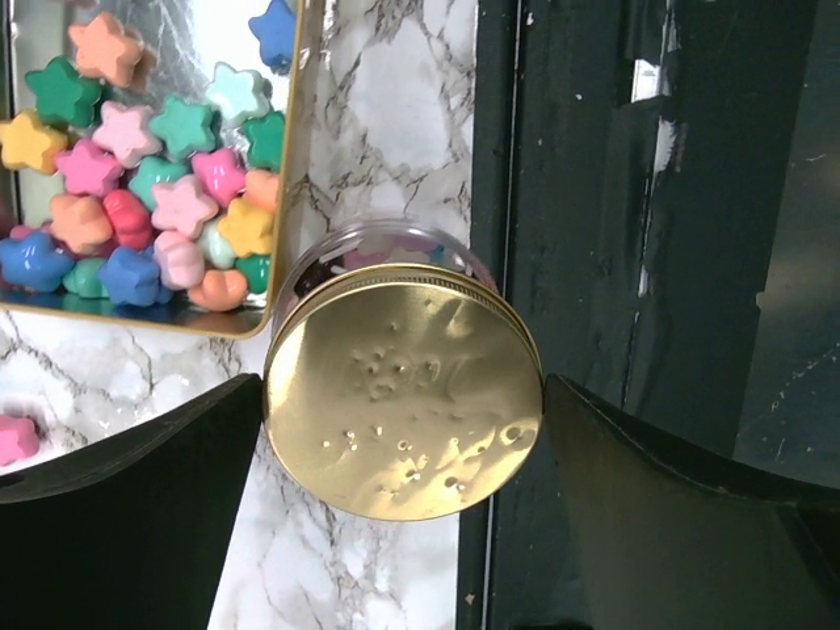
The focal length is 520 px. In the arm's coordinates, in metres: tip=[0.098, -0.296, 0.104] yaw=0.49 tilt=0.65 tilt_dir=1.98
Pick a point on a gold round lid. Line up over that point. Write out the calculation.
Gold round lid: pixel (403, 379)
Going straight down, the gripper lands at: (401, 386)
Error right in the picture: about 0.000 m
Error up in the picture: about 0.006 m
Picture right, in the arm's axes = (cos(yaw), sin(yaw)) = (cos(0.49), sin(0.49)) = (0.882, 0.471)
Picture up, in the arm's axes = (-sin(yaw), cos(yaw)) = (-0.471, 0.882)
Move = error right * picture right + error up * picture up = 0.000 * (0.882, 0.471) + 0.006 * (-0.471, 0.882) = (-0.003, 0.005) m
Goal = tip + move = (0.098, -0.296) + (-0.003, 0.005) = (0.095, -0.291) m
Length of the move = sqrt((-0.003)^2 + 0.005^2) = 0.006 m
Already lined up (within 0.02 m)? 0.006 < 0.02, so yes
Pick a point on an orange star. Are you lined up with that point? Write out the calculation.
Orange star: pixel (109, 55)
Going straight down, the gripper lands at: (401, 386)
Error right in the picture: about -0.103 m
Error up in the picture: about 0.104 m
Picture right, in the arm's axes = (cos(yaw), sin(yaw)) = (cos(0.49), sin(0.49)) = (0.882, 0.471)
Picture up, in the arm's axes = (-sin(yaw), cos(yaw)) = (-0.471, 0.882)
Move = error right * picture right + error up * picture up = -0.103 * (0.882, 0.471) + 0.104 * (-0.471, 0.882) = (-0.140, 0.043) m
Goal = tip + move = (0.098, -0.296) + (-0.140, 0.043) = (-0.042, -0.253) m
Length of the move = sqrt((-0.140)^2 + 0.043^2) = 0.146 m
Lined up (within 0.02 m)? 0.146 >= 0.02, so no
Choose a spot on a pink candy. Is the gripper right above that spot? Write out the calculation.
Pink candy: pixel (19, 436)
Going straight down, the gripper lands at: (401, 386)
Error right in the picture: about -0.170 m
Error up in the picture: about -0.050 m
Picture right, in the arm's axes = (cos(yaw), sin(yaw)) = (cos(0.49), sin(0.49)) = (0.882, 0.471)
Picture up, in the arm's axes = (-sin(yaw), cos(yaw)) = (-0.471, 0.882)
Move = error right * picture right + error up * picture up = -0.170 * (0.882, 0.471) + (-0.050) * (-0.471, 0.882) = (-0.126, -0.124) m
Goal = tip + move = (0.098, -0.296) + (-0.126, -0.124) = (-0.028, -0.420) m
Length of the move = sqrt((-0.126)^2 + (-0.124)^2) = 0.177 m
Lined up (within 0.02 m)? 0.177 >= 0.02, so no
